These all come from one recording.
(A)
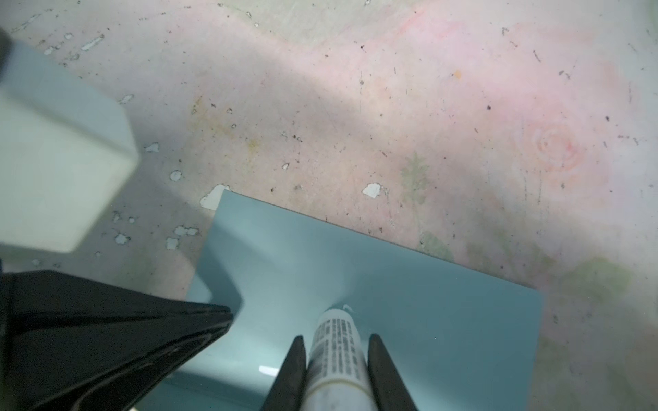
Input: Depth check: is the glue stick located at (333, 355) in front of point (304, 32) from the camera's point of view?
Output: yes
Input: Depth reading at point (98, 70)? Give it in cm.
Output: Roughly 15.4 cm from the viewpoint.
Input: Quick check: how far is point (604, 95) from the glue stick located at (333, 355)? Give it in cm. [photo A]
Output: 26.6 cm
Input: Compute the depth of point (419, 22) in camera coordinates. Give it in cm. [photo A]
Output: Approximately 17.5 cm.
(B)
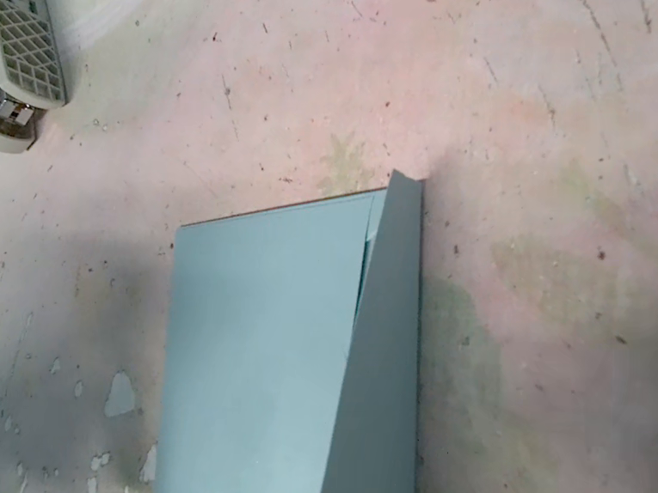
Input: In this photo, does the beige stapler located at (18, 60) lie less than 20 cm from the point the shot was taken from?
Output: no
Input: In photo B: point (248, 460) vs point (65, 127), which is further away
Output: That would be point (65, 127).
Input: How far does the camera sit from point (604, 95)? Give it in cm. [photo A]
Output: About 17.9 cm.
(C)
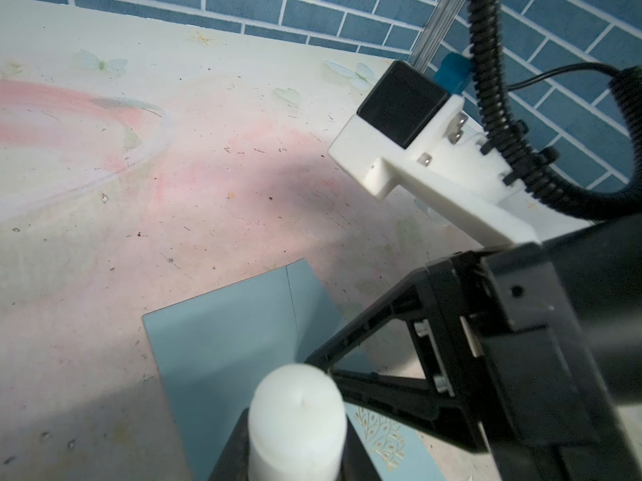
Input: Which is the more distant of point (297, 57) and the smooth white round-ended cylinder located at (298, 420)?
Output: I'd go with point (297, 57).
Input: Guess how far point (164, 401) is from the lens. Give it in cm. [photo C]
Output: Its depth is about 11.7 cm.
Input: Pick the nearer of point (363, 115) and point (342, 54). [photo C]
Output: The nearer one is point (363, 115).
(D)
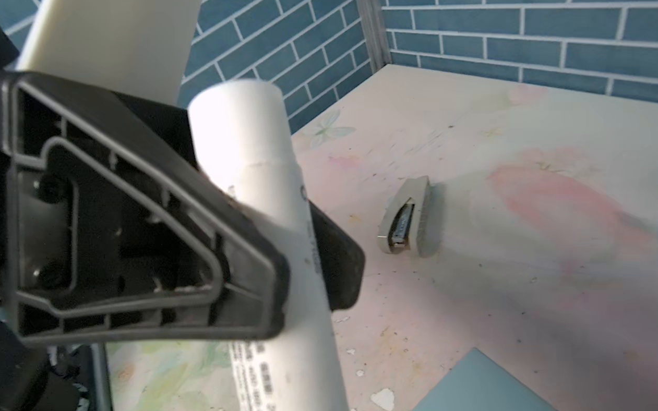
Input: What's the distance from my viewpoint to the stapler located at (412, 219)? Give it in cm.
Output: Its depth is about 41.3 cm.
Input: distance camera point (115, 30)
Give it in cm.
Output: 10.0 cm.
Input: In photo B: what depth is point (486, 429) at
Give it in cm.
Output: Its depth is about 14.4 cm.
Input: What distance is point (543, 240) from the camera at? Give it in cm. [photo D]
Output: Roughly 37.9 cm from the viewpoint.
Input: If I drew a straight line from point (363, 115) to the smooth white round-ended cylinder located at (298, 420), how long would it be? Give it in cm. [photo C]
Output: It comes to 11.7 cm.
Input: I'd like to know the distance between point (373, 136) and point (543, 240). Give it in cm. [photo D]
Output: I get 31.3 cm.
